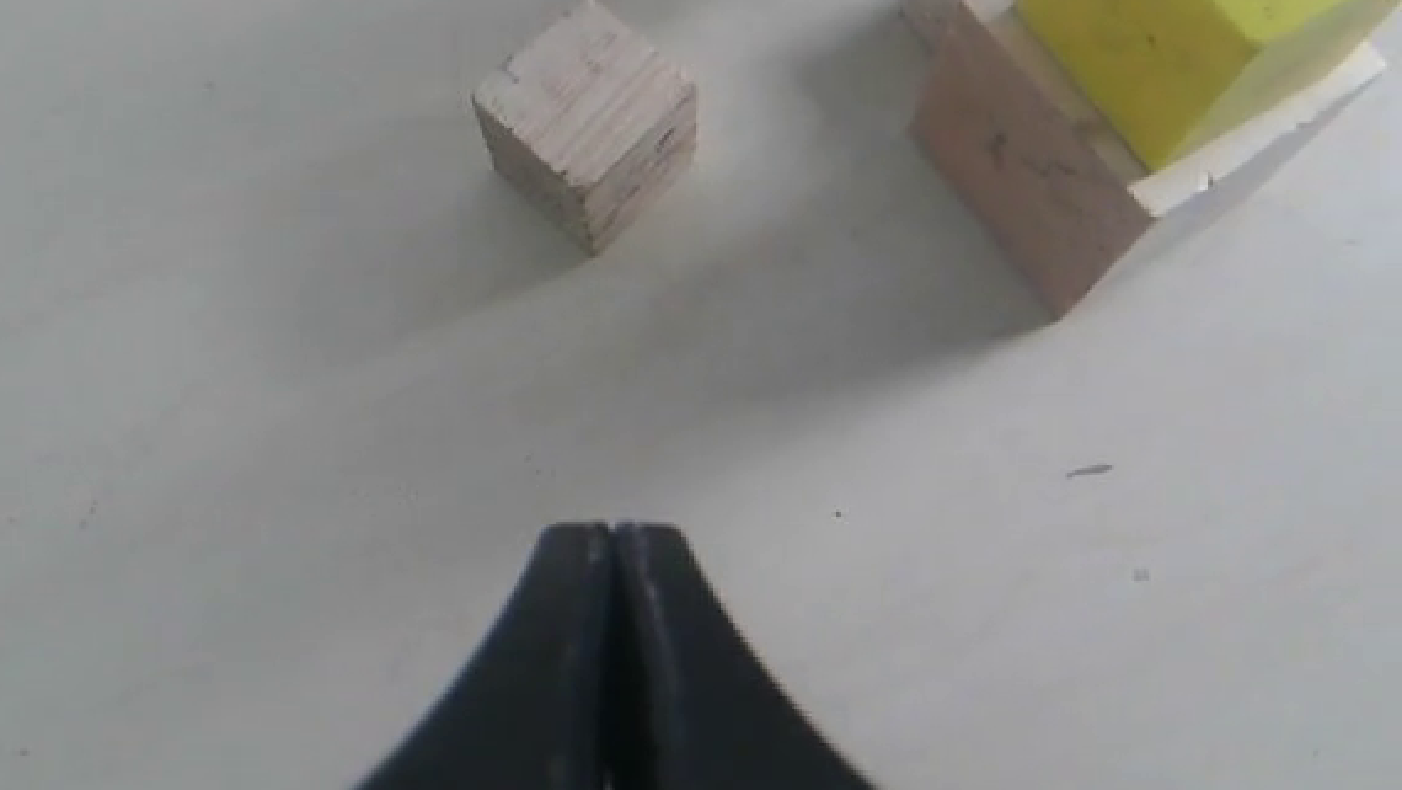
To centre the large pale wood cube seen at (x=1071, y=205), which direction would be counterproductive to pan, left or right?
left
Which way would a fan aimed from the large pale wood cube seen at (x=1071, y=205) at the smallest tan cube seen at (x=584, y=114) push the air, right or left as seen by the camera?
left
